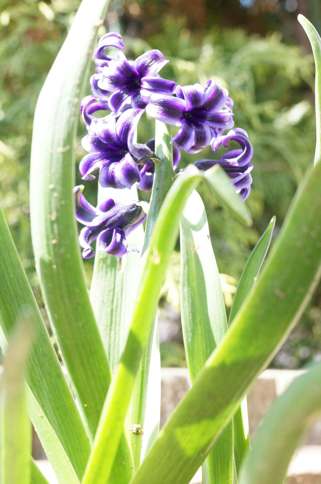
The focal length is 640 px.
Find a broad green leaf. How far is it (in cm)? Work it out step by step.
Location: (236, 306)
Endpoints: (236, 472), (273, 217)
Apparent size = √((273 - 236)² + (472 - 217)²) = 258 px
Actual size ≈ 11.2 cm
Depth = focal length × actual size / apparent size = 640 × 11.2 / 258 = 27.8 cm
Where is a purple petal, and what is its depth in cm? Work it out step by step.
Location: (128, 127)
Endpoints: (123, 145), (132, 109)
Apparent size = √((132 - 123)² + (145 - 109)²) = 37 px
Actual size ≈ 1.5 cm
Depth = focal length × actual size / apparent size = 640 × 1.5 / 37 = 25.9 cm
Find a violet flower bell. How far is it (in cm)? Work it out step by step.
Location: (194, 113)
Endpoints: (146, 112), (232, 113)
Apparent size = √((232 - 146)² + (113 - 112)²) = 86 px
Actual size ≈ 3.6 cm
Depth = focal length × actual size / apparent size = 640 × 3.6 / 86 = 26.8 cm
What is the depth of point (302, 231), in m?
0.197
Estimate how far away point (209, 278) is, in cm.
27.7
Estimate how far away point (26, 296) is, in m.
0.258
